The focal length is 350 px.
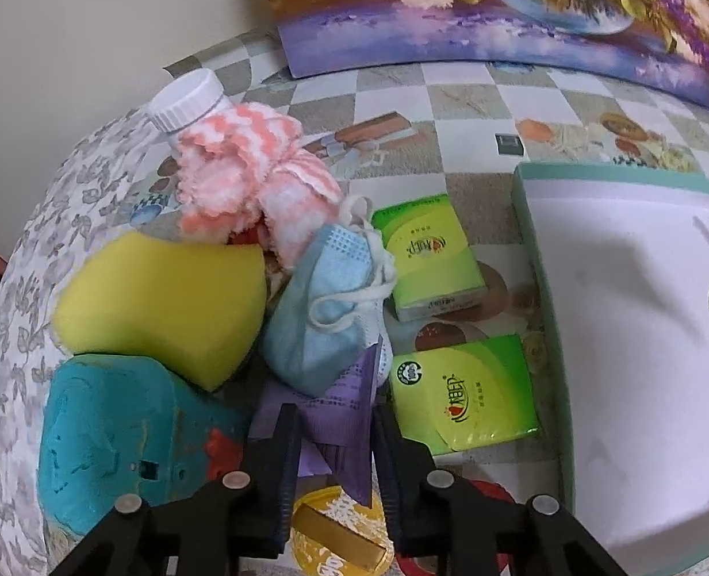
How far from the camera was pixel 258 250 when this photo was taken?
168 millimetres

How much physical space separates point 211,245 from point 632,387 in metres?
0.230

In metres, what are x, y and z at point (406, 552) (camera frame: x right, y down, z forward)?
(0.012, 0.056, 0.060)

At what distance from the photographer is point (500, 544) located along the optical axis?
5.7cm

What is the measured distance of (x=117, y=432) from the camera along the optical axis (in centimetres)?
9.5

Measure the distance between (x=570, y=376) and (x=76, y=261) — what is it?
0.431 metres

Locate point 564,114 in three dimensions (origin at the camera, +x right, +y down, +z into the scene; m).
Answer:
(0.184, -0.155, 0.241)

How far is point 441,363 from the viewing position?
0.146 metres

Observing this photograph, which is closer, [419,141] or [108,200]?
[419,141]

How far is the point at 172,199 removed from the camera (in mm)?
286

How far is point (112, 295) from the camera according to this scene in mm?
115

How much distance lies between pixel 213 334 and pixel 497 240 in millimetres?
164

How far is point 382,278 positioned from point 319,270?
2.9 centimetres

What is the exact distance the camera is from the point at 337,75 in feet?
1.078

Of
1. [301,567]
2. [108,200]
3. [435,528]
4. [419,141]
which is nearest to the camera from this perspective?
[435,528]

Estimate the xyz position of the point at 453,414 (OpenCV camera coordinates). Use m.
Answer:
(0.042, 0.052, 0.136)

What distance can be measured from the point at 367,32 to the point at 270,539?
1.298ft

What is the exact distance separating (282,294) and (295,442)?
0.085 meters

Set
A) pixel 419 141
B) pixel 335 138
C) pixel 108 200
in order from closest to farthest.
pixel 419 141 → pixel 335 138 → pixel 108 200

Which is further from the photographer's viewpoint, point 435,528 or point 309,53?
point 309,53

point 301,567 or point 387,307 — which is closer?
point 301,567

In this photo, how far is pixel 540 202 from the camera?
199 millimetres

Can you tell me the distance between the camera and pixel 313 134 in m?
0.281
